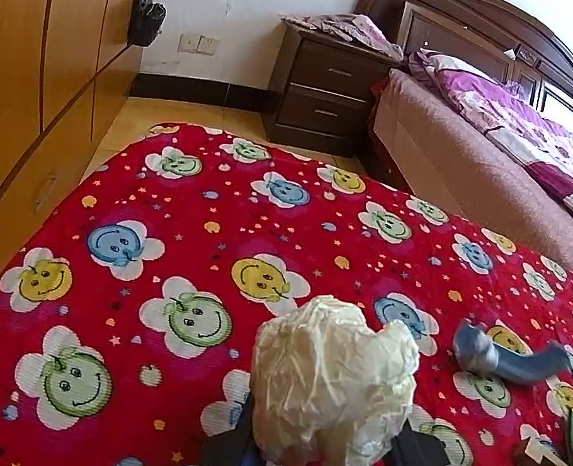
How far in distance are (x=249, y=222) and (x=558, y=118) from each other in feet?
8.74

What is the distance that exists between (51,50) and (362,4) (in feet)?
4.93

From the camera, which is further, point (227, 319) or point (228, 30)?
point (228, 30)

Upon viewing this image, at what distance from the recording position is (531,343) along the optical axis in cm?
20.6

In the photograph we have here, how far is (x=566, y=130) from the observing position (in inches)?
69.53

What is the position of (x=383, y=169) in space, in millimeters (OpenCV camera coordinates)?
(380, -259, 1504)

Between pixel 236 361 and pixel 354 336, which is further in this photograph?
pixel 236 361

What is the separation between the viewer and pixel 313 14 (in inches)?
64.27

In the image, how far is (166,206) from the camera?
0.694 feet

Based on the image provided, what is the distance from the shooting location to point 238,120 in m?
1.75

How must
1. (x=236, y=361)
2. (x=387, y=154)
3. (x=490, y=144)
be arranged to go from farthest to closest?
(x=387, y=154) > (x=490, y=144) > (x=236, y=361)

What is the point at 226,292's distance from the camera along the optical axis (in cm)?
17.4

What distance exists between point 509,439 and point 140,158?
269mm

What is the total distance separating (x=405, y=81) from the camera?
146.9 centimetres

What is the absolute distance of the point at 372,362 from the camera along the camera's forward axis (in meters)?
0.08

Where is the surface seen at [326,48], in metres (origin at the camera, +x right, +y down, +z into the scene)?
(0.141, -0.754, 1.446)

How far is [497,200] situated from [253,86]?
1.33 m
